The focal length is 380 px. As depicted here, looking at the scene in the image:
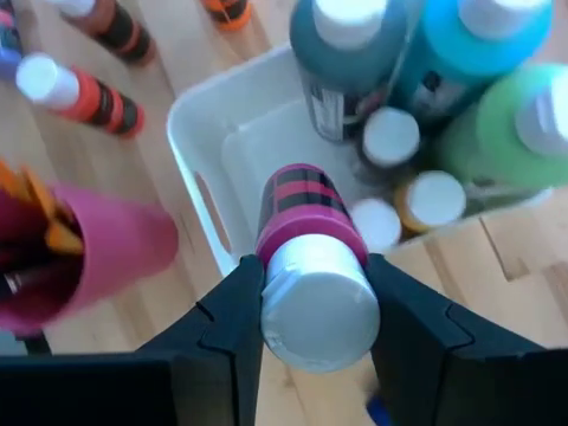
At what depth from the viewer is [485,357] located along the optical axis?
5.5 centimetres

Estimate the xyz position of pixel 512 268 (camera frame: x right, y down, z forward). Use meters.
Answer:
(0.167, 0.040, 0.279)

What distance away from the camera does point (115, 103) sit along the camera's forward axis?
27.5cm

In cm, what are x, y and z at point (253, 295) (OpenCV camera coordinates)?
(-0.6, 1.7, 8.0)

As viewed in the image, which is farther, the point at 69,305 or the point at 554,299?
the point at 554,299

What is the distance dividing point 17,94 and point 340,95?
1.017 feet

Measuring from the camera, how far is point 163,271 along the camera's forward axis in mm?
315

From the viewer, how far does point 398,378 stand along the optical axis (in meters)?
0.081

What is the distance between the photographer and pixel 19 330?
0.192 metres

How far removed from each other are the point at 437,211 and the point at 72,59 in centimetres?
32.0

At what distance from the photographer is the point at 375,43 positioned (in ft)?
0.500

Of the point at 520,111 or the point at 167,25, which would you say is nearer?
the point at 520,111

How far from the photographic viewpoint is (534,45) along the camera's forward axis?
0.483ft

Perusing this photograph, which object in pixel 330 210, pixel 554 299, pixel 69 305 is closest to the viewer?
pixel 330 210

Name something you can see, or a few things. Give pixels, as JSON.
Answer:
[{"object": "dark red cup", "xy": [62, 256]}]

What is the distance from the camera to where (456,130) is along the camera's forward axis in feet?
0.589

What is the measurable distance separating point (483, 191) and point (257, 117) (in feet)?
0.581

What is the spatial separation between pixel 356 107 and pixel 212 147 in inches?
5.19
